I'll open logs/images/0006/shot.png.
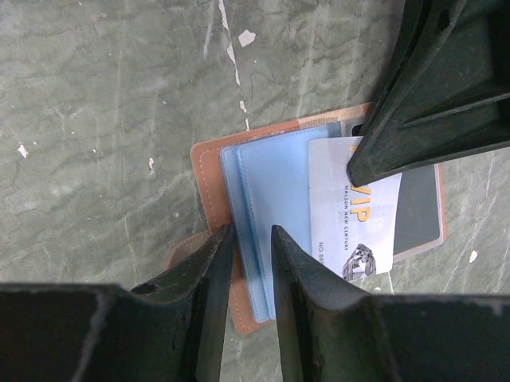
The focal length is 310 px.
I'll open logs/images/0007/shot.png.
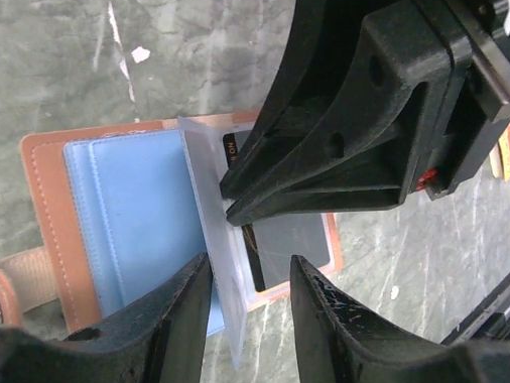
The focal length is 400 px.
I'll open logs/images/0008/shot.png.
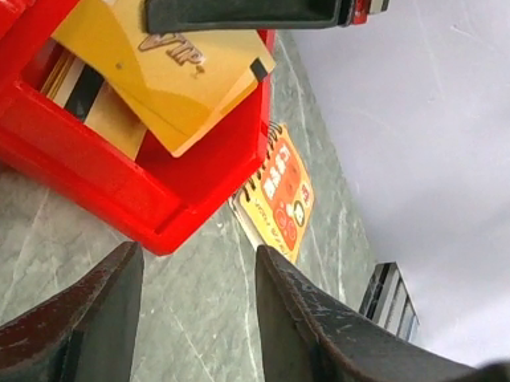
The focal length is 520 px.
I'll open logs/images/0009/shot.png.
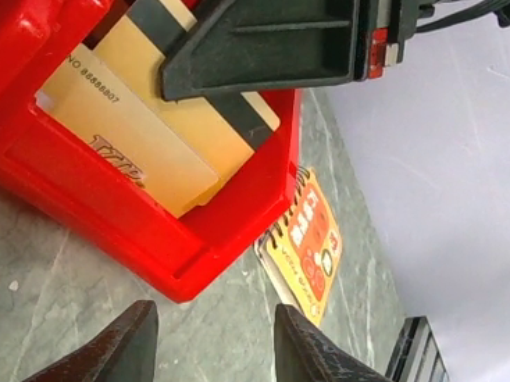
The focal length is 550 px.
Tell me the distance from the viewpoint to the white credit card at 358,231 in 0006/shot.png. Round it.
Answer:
0.18 meters
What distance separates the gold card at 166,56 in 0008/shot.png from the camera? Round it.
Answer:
0.21 meters
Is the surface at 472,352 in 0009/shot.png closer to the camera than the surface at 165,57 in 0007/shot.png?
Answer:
No
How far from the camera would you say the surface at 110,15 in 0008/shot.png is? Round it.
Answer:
0.19 meters
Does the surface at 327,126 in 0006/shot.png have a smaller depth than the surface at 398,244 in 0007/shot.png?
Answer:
Yes
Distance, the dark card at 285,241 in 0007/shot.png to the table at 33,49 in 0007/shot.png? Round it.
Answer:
0.15 meters
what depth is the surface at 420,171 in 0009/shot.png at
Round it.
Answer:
0.56 meters
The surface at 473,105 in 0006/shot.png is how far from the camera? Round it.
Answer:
0.14 meters
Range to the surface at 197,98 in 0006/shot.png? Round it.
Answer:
0.14 meters
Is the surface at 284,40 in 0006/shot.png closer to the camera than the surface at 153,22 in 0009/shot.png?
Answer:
Yes
